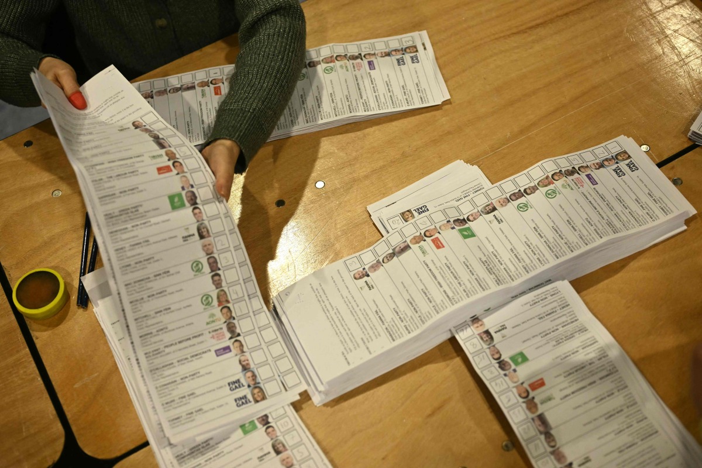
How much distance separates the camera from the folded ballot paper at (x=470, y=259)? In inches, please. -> 29.8
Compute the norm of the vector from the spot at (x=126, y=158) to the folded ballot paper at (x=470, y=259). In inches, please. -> 15.6
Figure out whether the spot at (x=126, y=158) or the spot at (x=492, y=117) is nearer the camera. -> spot at (x=126, y=158)
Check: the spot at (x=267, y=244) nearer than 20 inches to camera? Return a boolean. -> false
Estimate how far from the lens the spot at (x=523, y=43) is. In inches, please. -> 37.1
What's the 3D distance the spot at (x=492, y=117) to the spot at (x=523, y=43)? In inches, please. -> 5.6
